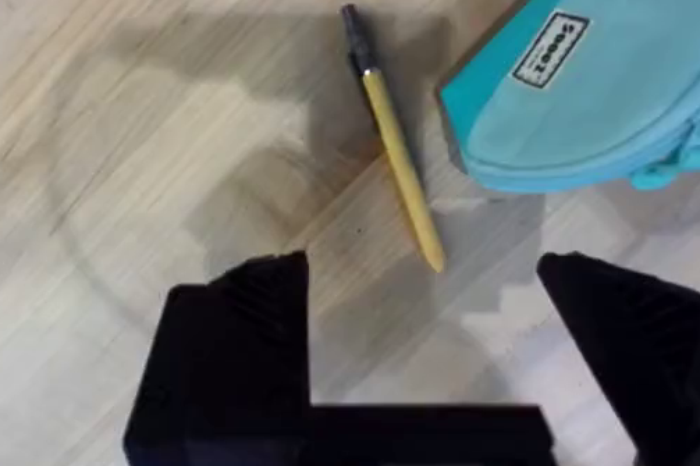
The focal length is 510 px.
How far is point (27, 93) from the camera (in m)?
0.255
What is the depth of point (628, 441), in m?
0.321
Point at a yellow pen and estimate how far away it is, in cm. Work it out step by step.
Pixel: (398, 153)
Endpoints: (345, 4), (436, 270)
Size in pixels = sqrt((436 - 345)^2 + (270 - 4)^2) = 281 px
Real size: about 14.6 cm
Depth = focal length * real size / size in pixels = 510 * 14.6 / 281 = 26.5 cm
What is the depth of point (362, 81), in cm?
25.4
